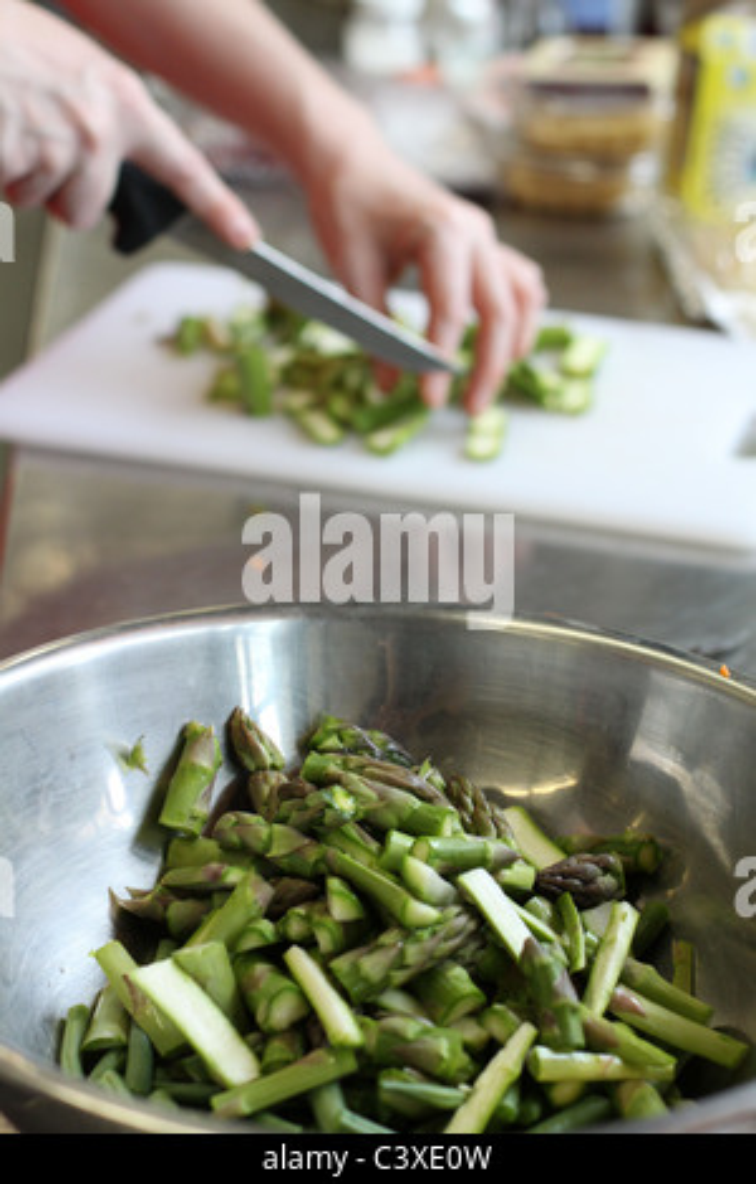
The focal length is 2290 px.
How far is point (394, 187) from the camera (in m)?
1.236
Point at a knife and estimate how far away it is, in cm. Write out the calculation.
Position in the image: (265, 270)
Edge pixels: (114, 195), (454, 371)
Size in the image = sqrt((454 - 114)**2 + (371 - 195)**2) = 383 px
Physical size ~ 19.4 cm
Depth = focal length * physical size / size in the image = 2290 * 19.4 / 383 = 116.0 cm
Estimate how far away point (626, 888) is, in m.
0.799
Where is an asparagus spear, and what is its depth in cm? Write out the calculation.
Position in the image: (404, 953)
Edge pixels: (341, 981), (477, 925)
Size in the image = sqrt((477 - 341)**2 + (981 - 925)**2) = 147 px
Physical size ~ 4.8 cm
Depth = focal length * physical size / size in the image = 2290 * 4.8 / 147 = 74.8 cm
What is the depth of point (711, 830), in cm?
79.9
